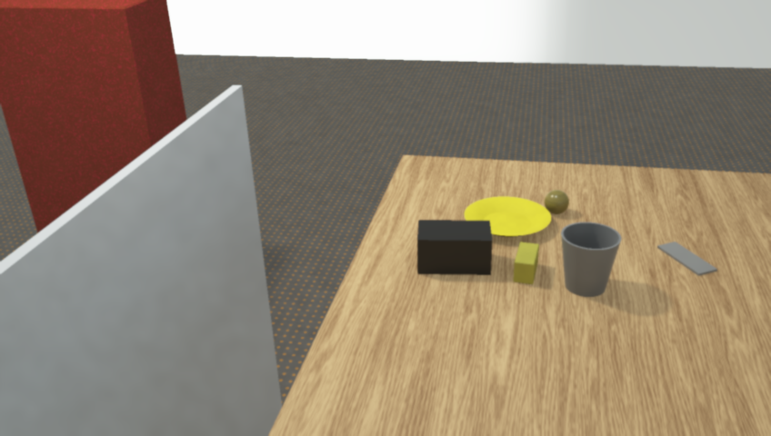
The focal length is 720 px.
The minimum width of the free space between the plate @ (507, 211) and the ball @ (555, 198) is 0.2 in.
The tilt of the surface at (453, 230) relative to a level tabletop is 0 degrees.
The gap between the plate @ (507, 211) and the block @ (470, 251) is 1.3 in.
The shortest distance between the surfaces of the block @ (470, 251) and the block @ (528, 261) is 1.4 in.
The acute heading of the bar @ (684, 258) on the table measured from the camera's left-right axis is 70 degrees.
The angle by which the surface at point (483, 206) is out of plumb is 65 degrees.
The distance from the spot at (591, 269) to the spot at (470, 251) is 7.0 in.
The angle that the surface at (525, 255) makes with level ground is 0 degrees.
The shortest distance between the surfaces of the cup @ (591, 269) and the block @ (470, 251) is 3.9 in.
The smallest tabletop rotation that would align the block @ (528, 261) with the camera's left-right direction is 73 degrees.
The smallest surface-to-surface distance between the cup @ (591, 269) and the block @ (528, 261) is 1.5 in.
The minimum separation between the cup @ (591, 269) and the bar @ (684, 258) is 5.4 in.
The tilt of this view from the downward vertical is 63 degrees.
